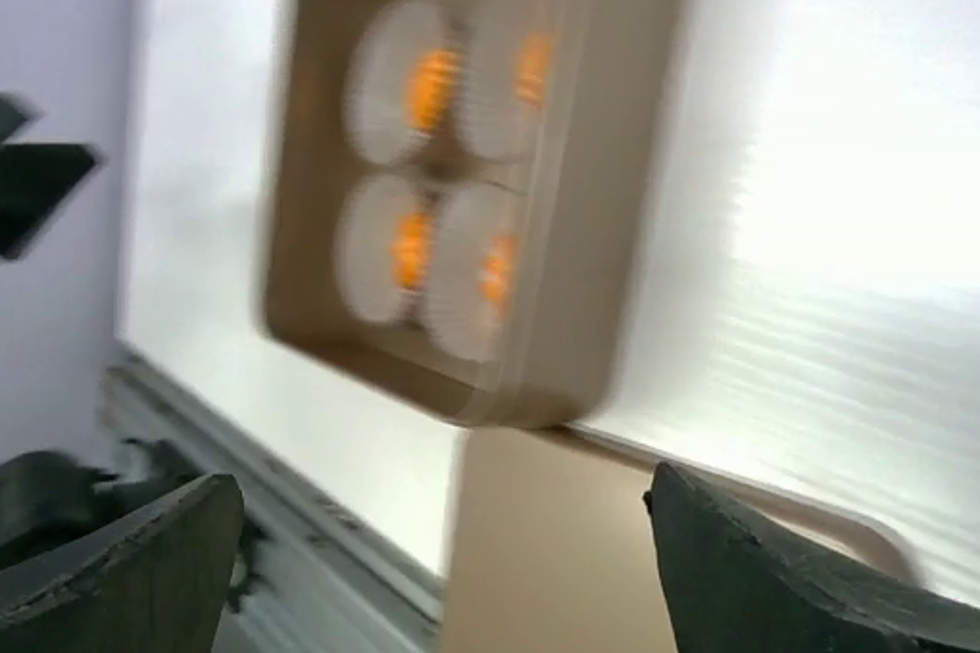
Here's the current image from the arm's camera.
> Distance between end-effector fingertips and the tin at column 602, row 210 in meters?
0.137
